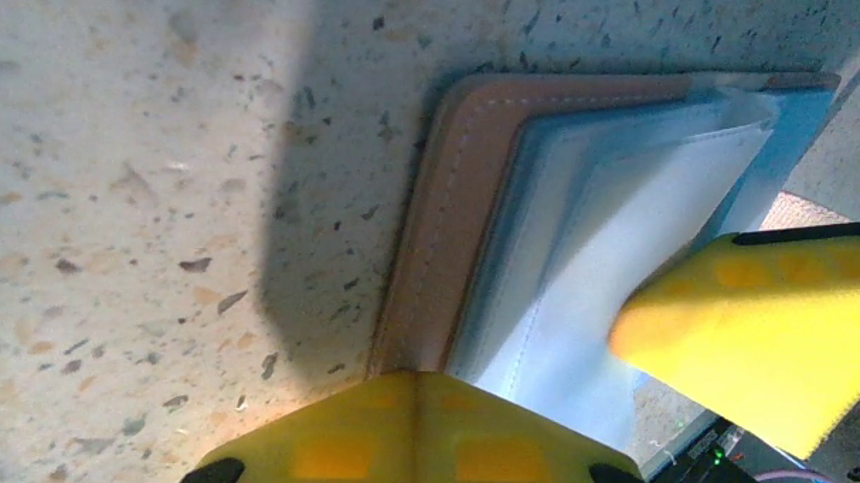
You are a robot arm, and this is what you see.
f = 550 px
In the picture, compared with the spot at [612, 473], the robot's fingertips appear higher.
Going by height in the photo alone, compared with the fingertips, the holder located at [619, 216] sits higher.
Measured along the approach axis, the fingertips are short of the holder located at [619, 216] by 0.8 inches.
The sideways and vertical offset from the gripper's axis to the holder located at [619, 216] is 1.4 inches to the right and 1.0 inches up.
